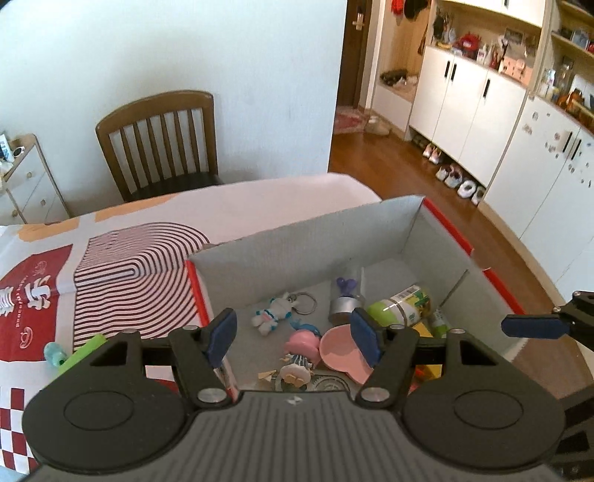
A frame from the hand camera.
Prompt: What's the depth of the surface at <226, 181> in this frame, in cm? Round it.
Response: 122 cm or so.

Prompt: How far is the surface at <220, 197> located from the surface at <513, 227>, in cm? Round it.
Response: roughly 188 cm

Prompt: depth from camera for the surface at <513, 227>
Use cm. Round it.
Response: Close to 144 cm.

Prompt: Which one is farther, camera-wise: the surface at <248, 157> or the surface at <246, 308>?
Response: That's the surface at <248, 157>.

